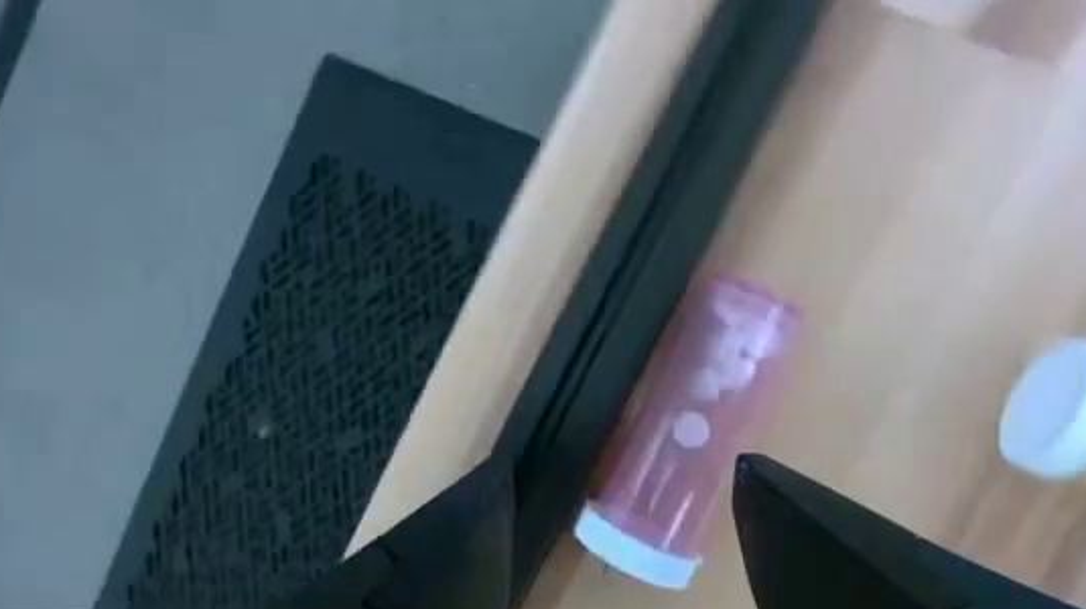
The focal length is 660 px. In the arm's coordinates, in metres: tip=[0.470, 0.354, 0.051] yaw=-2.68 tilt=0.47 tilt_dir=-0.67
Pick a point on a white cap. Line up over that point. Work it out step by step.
White cap: pixel (1072, 392)
Spot straight below the gripper: (647, 467)
Offset right in the picture ≈ 0.079 m
Offset up in the picture ≈ 0.017 m
Picture right, in the arm's axes = (cos(yaw), sin(yaw)) = (cos(-2.68), sin(-2.68)) = (-0.895, -0.445)
Picture up, in the arm's axes = (-sin(yaw), cos(yaw)) = (0.445, -0.895)
Move = offset right * picture right + offset up * picture up = 0.079 * (-0.895, -0.445) + 0.017 * (0.445, -0.895) = (-0.063, -0.050) m
Goal = tip + move = (0.470, 0.354) + (-0.063, -0.050) = (0.407, 0.304) m
Distance to move = sqrt((-0.063)^2 + (-0.050)^2) = 0.080 m
Lined up before the move (within 0.02 m)? 0.080 >= 0.02, so no
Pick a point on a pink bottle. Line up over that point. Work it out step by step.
Pink bottle: pixel (652, 506)
Spot straight below the gripper: (647, 467)
Offset right in the picture ≈ 0.000 m
Offset up in the picture ≈ -0.008 m
Picture right, in the arm's axes = (cos(yaw), sin(yaw)) = (cos(-2.68), sin(-2.68)) = (-0.895, -0.445)
Picture up, in the arm's axes = (-sin(yaw), cos(yaw)) = (0.445, -0.895)
Move = offset right * picture right + offset up * picture up = 0.000 * (-0.895, -0.445) + (-0.008) * (0.445, -0.895) = (-0.004, 0.007) m
Goal = tip + move = (0.470, 0.354) + (-0.004, 0.007) = (0.466, 0.361) m
Distance to move = sqrt((-0.004)^2 + 0.007^2) = 0.008 m
Lined up before the move (within 0.02 m)? 0.008 < 0.02, so yes
